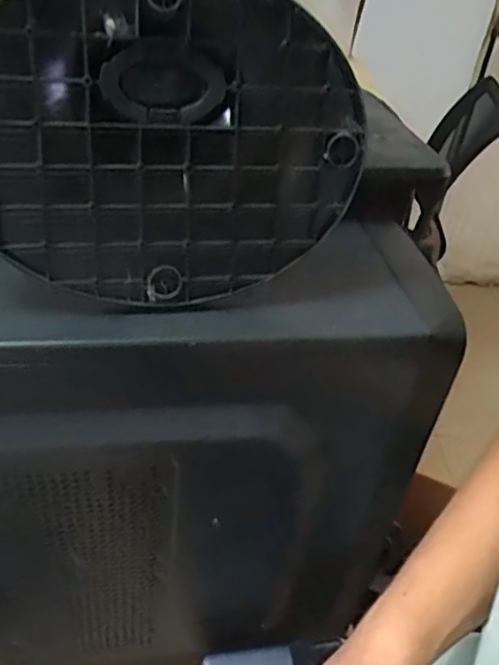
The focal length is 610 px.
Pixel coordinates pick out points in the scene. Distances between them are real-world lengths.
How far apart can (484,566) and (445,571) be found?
2.2 cm

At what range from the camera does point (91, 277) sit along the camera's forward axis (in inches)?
12.96

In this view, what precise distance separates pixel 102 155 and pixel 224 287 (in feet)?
0.320

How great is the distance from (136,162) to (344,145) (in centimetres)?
11.2

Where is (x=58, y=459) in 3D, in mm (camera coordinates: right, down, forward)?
(-114, 76, 360)

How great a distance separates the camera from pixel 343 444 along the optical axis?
396mm

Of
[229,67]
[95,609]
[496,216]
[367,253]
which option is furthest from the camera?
[496,216]

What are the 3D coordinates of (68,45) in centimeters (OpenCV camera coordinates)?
(-8.8, -14.0, 29.3)

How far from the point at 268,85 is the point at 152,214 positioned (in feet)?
0.291

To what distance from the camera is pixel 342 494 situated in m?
0.422

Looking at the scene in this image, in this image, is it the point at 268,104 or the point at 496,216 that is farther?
the point at 496,216

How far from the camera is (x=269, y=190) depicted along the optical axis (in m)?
0.335

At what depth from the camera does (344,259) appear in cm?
40.8

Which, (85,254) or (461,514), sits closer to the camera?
(85,254)

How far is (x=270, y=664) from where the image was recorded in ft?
1.609

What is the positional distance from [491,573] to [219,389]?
18.4 centimetres

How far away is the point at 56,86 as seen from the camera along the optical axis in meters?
0.297

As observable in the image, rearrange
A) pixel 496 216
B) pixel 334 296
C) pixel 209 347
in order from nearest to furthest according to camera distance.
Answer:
1. pixel 209 347
2. pixel 334 296
3. pixel 496 216

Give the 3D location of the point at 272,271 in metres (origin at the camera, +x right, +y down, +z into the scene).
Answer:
(0.013, -0.035, 0.349)

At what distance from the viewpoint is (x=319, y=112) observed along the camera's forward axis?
1.051 feet

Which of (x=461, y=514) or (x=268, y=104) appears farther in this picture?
(x=461, y=514)

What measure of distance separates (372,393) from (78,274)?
0.623 ft

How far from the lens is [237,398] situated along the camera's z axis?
35.6cm
